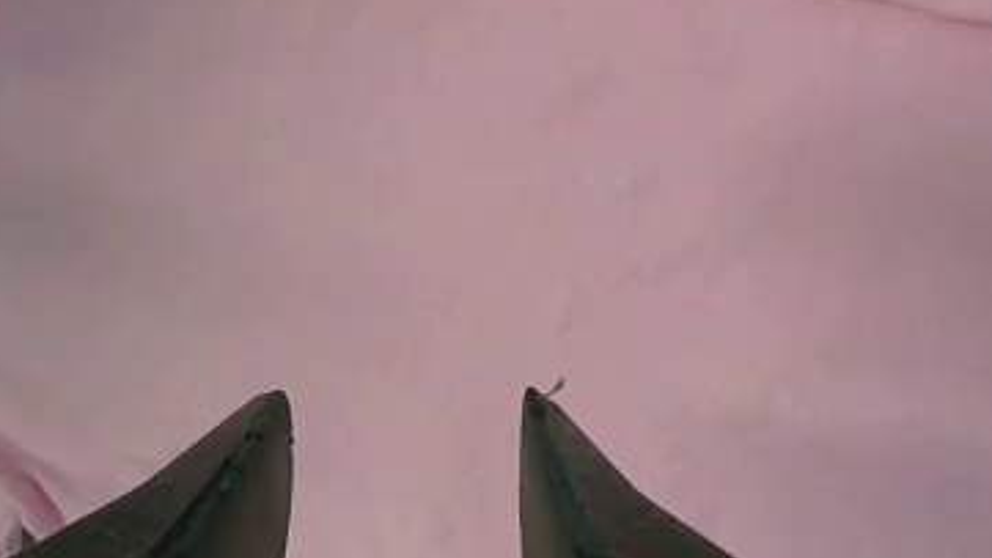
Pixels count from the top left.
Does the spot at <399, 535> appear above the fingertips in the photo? No
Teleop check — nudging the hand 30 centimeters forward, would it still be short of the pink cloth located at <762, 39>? No
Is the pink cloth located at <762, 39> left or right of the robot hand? Right
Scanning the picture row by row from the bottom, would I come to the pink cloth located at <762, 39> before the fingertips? No
